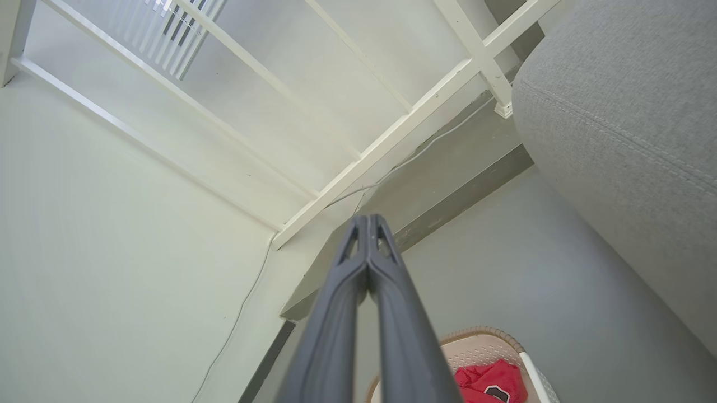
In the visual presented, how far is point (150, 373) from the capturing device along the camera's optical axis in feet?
2.595

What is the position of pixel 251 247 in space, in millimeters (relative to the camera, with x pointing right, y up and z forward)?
(-374, -164, 948)

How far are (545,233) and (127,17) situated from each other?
4.022ft

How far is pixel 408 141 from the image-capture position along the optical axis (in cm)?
97.6

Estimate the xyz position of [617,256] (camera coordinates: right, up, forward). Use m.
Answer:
(0.413, -0.090, 0.423)

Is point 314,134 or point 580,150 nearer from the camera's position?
point 580,150

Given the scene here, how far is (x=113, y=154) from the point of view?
0.756 metres

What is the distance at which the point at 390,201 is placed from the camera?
902mm

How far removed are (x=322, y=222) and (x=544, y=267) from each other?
2.495ft

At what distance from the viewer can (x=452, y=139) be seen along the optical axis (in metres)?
0.847

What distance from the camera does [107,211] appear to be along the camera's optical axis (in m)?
0.746

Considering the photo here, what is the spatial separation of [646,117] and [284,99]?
35.78 inches

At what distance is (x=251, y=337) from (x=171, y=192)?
55.9cm

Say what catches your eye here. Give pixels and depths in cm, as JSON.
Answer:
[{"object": "basket", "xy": [482, 342], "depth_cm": 39.2}]

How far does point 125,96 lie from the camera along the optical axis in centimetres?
76.3

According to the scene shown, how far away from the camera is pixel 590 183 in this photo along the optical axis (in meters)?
0.264

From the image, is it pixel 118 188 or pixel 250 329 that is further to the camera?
pixel 250 329

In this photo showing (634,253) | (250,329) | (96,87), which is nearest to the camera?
(634,253)
